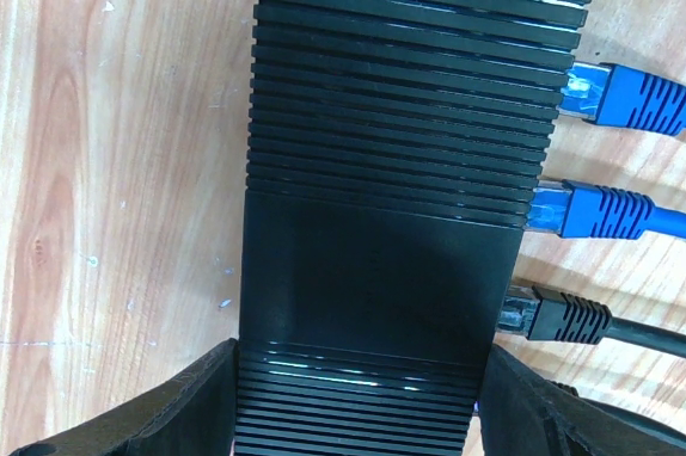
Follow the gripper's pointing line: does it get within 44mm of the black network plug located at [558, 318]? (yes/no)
No
